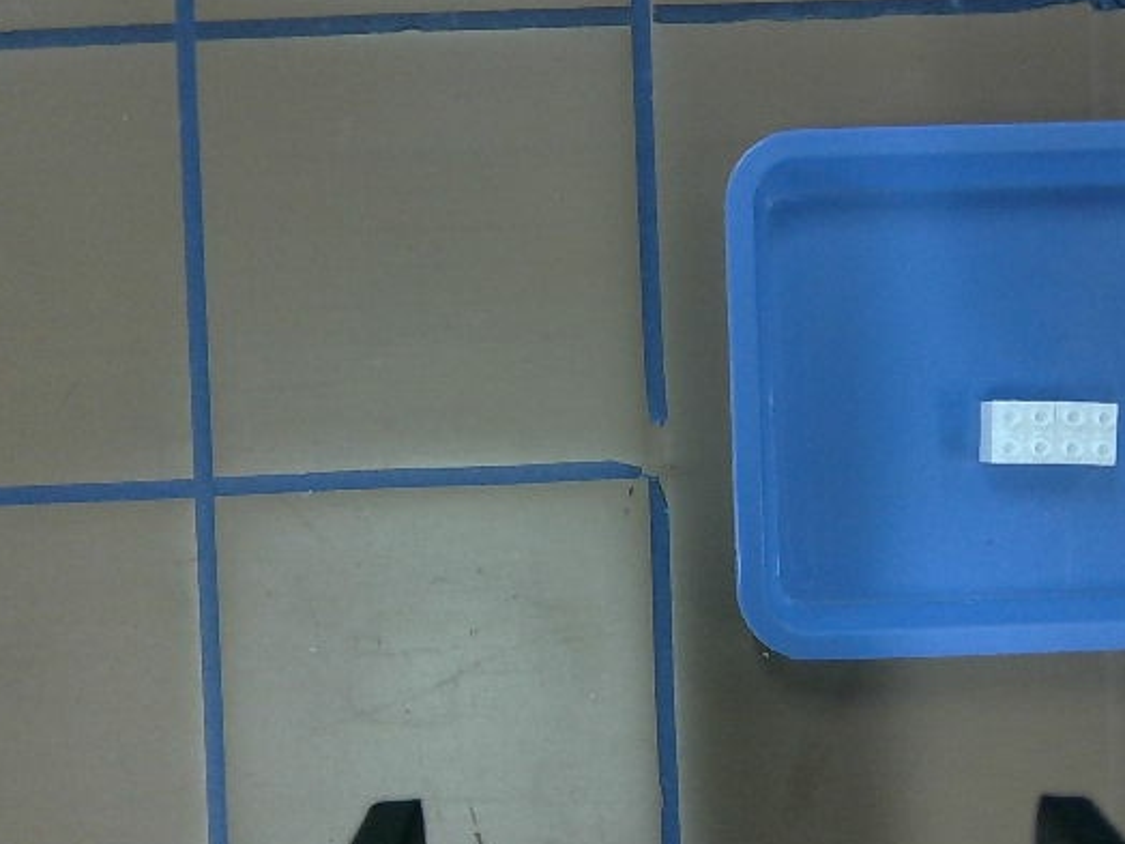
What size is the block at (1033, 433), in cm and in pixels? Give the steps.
True size ≈ 6.8 cm
Edge pixels: (982, 432), (1115, 435)
Apparent size = √((1115 - 982)² + (435 - 432)²) = 133 px
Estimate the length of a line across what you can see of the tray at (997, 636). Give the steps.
True size ≈ 26.7 cm
Edge pixels: (1030, 123), (1042, 651)
Apparent size = √((1042 - 1030)² + (651 - 123)²) = 528 px
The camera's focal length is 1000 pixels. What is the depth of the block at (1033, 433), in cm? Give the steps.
Distance = focal length · true size / apparent size = 1000 · 6.8 / 133 = 51.1 cm
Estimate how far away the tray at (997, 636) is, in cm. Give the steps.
Distance = focal length · true size / apparent size = 1000 · 26.7 / 528 = 50.6 cm
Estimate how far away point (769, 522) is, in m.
0.527
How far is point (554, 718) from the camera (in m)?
0.533
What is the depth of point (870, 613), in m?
0.524
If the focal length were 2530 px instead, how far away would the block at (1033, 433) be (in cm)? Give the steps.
Distance = focal length · true size / apparent size = 2530 · 6.8 / 133 = 129.4 cm
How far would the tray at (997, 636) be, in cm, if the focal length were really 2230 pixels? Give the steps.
Distance = focal length · true size / apparent size = 2230 · 26.7 / 528 = 112.8 cm
